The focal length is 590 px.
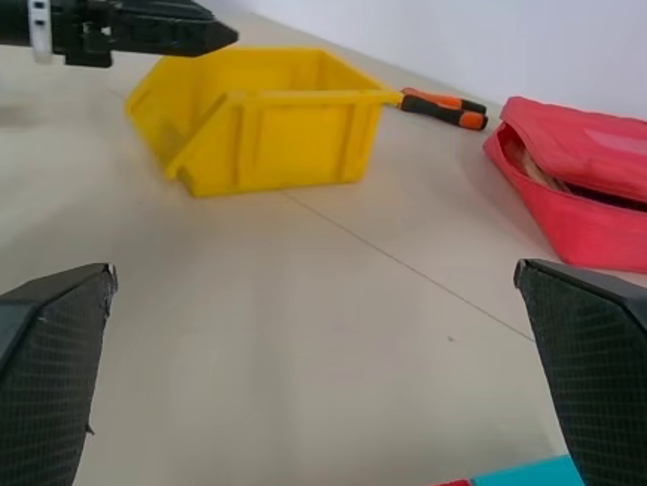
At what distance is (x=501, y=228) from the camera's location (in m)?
0.475

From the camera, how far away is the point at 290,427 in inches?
10.17

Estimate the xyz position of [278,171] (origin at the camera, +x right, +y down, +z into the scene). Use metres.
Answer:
(-0.034, -0.054, 0.439)

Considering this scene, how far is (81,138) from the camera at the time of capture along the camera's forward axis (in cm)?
46.5

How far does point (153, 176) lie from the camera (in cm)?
43.4

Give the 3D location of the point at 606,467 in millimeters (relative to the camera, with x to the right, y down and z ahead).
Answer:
(37, 29, 77)

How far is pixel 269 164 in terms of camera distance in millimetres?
430

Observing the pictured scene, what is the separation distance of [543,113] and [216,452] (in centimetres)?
47.8

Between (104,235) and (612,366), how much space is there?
330 mm

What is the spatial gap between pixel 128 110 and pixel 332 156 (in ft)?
0.546

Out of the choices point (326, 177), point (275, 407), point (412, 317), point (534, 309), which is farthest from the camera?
point (326, 177)

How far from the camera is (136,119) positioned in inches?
17.69

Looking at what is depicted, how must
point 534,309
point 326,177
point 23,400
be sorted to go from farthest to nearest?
point 326,177 > point 534,309 > point 23,400

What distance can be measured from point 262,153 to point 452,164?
0.224m

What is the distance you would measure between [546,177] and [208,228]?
0.929 feet

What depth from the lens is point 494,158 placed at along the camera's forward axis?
0.558 meters

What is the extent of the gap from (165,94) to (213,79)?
0.043 meters

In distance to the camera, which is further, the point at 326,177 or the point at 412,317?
the point at 326,177

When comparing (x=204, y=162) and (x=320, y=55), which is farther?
(x=320, y=55)

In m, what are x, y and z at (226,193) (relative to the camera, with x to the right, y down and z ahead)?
(-0.071, -0.036, 0.428)

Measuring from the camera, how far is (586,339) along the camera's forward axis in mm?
82

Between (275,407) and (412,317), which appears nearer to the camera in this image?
(275,407)

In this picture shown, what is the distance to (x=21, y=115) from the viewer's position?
0.480 meters
